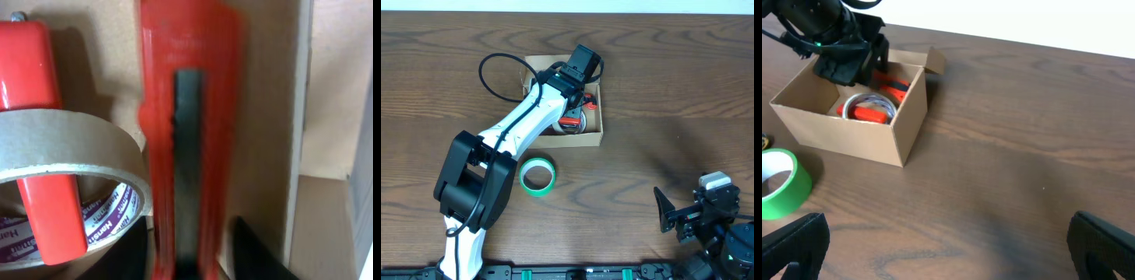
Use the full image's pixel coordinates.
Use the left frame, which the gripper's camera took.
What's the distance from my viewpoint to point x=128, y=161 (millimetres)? It's roughly 102 mm from the lens.
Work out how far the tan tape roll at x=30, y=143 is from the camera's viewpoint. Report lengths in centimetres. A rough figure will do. Estimated at 9 cm.
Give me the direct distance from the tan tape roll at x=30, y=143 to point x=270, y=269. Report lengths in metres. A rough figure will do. Looks like 0.08 m.
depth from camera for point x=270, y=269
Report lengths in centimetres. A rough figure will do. Its depth is about 6 cm.
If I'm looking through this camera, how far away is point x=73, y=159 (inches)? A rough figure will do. About 3 in from the camera.
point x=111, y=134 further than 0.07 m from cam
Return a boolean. true
